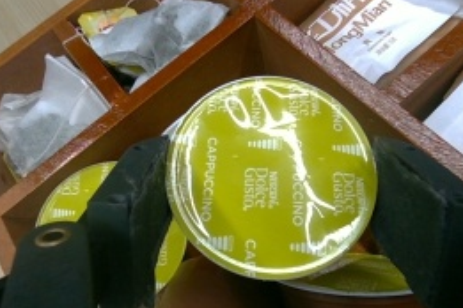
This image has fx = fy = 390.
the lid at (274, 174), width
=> Roughly 45 mm
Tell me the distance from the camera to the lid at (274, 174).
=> Roughly 82 mm
